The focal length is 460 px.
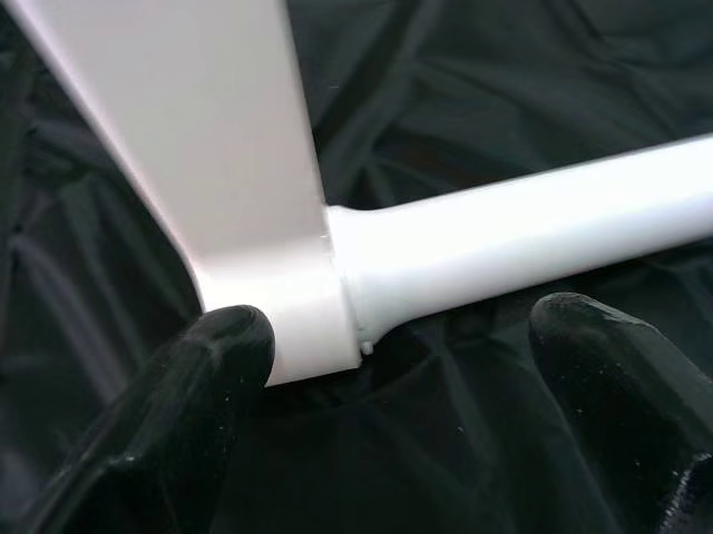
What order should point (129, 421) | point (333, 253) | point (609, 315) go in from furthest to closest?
point (333, 253) > point (609, 315) > point (129, 421)

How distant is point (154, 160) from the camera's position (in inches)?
3.37

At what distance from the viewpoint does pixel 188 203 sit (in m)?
0.095

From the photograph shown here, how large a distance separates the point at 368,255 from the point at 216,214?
0.142 feet

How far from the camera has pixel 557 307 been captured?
0.296 ft

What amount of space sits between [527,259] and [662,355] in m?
0.072

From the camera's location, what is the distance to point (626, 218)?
0.139 metres

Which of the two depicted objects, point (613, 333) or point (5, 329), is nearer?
point (613, 333)

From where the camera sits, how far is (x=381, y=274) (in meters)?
0.127

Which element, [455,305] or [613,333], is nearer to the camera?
[613,333]

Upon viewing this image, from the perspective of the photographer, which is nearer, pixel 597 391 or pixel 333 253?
pixel 597 391

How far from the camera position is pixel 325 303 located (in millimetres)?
120

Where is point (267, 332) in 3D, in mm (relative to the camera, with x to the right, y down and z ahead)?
(-19, 14, 94)

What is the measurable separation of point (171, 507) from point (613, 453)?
6.5 cm

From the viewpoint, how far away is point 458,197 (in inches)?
5.54

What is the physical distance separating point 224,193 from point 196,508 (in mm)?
59

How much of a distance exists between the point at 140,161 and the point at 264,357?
0.147ft

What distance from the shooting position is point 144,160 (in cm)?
8.5

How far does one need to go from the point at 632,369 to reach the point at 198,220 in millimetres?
87

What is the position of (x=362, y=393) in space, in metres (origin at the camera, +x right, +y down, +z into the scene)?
(0.001, 0.040, 0.142)

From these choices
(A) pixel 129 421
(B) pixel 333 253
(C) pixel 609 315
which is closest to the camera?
(A) pixel 129 421

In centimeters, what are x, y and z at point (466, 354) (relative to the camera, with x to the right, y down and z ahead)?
(3.4, 2.9, 14.7)

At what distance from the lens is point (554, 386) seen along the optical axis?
9.0cm
